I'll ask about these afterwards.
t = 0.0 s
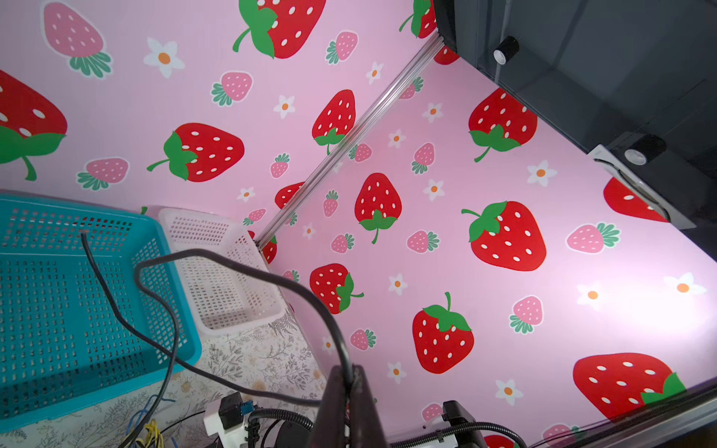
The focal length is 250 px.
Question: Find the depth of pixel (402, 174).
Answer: Roughly 0.82 meters from the viewpoint.

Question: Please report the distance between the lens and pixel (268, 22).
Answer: 0.51 meters, roughly.

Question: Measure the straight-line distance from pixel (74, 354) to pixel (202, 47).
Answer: Approximately 0.56 meters.

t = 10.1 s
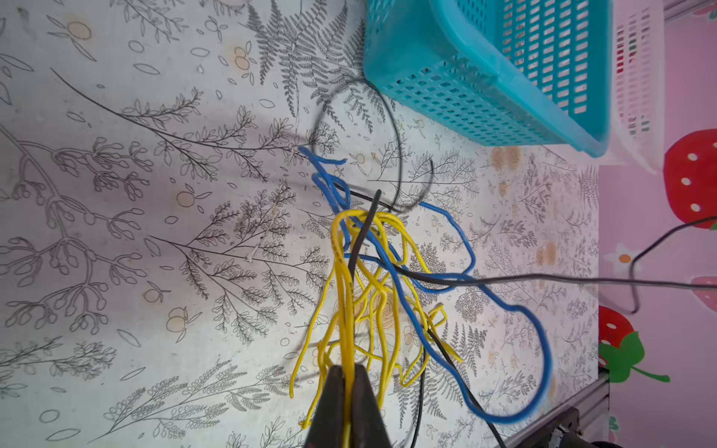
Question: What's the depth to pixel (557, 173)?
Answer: Maybe 0.43 meters.

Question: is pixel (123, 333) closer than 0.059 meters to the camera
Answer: No

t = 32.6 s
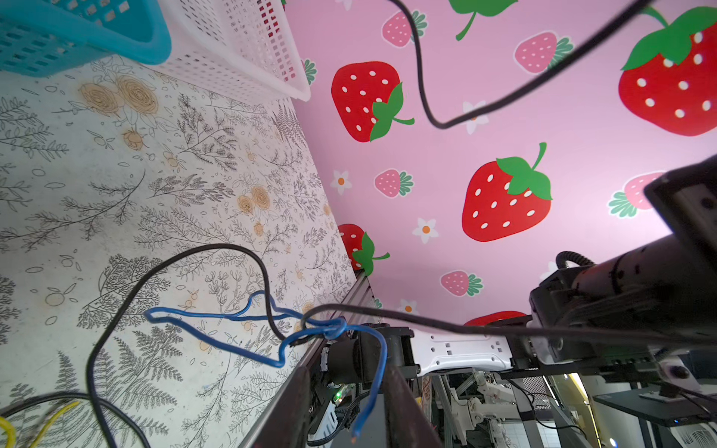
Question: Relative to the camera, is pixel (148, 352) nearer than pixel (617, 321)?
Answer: No

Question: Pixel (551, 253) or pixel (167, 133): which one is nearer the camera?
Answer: Pixel (167, 133) is in front.

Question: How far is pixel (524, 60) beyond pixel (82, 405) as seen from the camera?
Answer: 0.32 meters behind.

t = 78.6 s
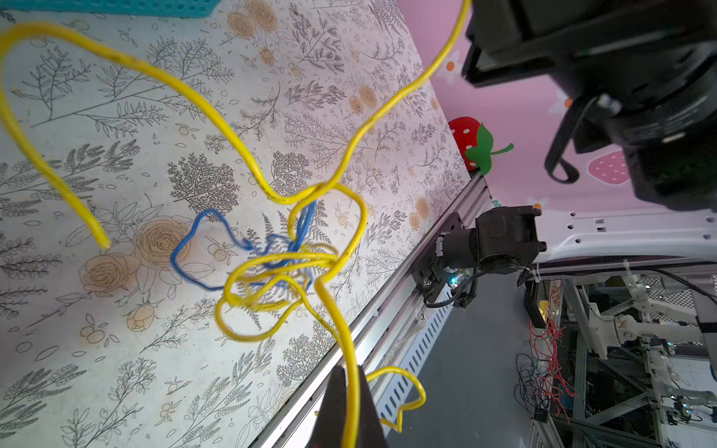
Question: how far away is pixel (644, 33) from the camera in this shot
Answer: I'd estimate 0.08 meters.

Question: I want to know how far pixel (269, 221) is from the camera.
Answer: The depth is 0.27 meters.

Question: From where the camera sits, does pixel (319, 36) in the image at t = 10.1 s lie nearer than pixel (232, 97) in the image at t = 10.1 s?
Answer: No

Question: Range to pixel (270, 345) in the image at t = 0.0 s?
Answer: Roughly 0.75 meters.

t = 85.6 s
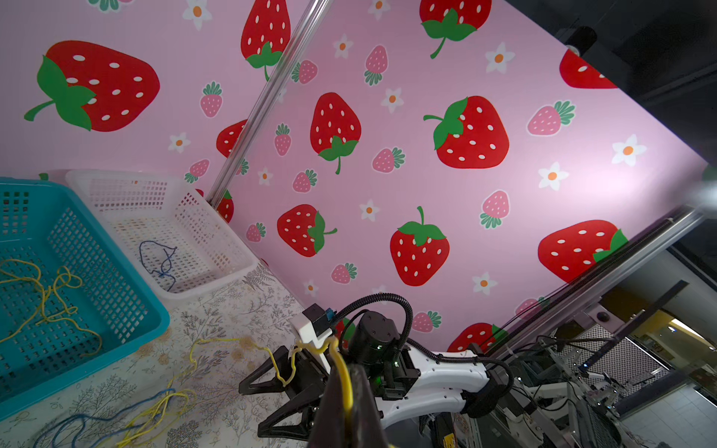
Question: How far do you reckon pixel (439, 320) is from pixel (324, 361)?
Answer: My estimate is 0.52 meters.

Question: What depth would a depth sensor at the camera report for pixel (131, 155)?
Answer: It's 0.62 meters away.

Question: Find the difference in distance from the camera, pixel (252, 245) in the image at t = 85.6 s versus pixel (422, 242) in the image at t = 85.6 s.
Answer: 0.20 meters more distance.

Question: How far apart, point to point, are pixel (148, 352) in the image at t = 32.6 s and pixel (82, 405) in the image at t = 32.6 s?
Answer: About 0.05 meters.

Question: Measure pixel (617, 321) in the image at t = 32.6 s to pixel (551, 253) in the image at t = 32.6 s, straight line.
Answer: Best guess: 0.46 meters.

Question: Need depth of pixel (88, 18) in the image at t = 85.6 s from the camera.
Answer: That's 0.42 meters.

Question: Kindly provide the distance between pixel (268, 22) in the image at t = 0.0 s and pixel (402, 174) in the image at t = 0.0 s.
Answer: Around 0.51 meters, point to point.

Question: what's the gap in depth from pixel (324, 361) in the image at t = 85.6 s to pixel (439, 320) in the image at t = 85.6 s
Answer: About 0.41 meters further away.

